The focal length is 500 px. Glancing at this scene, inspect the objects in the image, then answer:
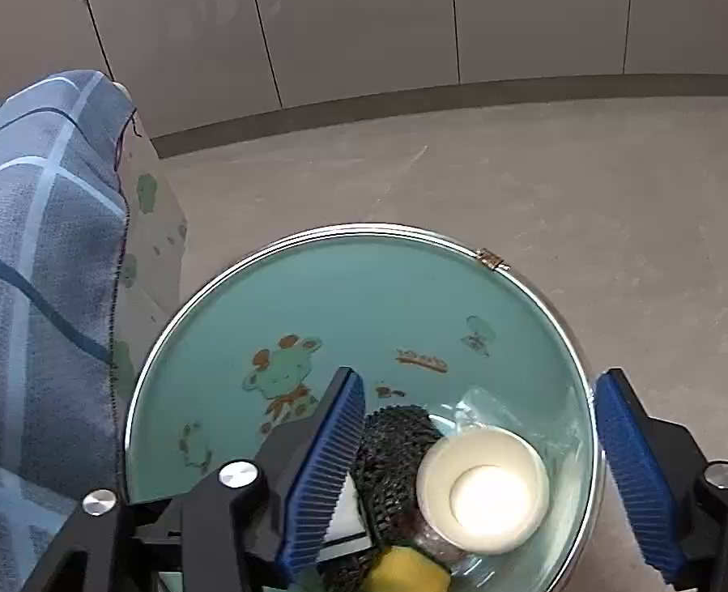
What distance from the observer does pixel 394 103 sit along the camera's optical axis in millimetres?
1117

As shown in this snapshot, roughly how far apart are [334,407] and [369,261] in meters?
0.169

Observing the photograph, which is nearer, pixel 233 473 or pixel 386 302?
pixel 233 473

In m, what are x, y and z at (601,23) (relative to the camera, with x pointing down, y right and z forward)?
(-0.614, 0.509, 0.910)

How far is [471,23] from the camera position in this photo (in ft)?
3.119

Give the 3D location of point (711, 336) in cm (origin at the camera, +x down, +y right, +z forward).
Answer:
(7.1, 50.8, 61.3)

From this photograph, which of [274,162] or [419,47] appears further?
[274,162]

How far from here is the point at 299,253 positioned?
26.2 centimetres

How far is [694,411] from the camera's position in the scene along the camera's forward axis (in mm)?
551

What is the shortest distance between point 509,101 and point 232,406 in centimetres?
104.6

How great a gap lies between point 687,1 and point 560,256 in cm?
73.2

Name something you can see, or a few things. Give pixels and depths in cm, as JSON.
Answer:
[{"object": "paper cup", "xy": [483, 489], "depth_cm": 26.4}, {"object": "teal bin", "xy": [346, 307], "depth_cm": 29.7}]

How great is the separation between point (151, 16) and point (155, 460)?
108.1 centimetres

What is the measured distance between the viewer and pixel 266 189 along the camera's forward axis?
106.0 cm

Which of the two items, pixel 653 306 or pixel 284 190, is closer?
pixel 653 306

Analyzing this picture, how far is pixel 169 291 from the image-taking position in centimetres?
53.0

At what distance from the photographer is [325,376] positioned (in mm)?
347

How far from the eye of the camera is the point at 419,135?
3.551 feet
